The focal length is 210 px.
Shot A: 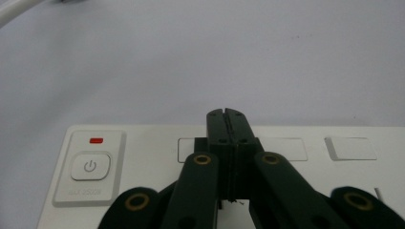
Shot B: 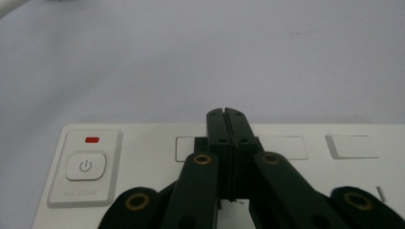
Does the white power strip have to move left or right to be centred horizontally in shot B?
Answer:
right
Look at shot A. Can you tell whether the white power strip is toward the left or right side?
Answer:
left
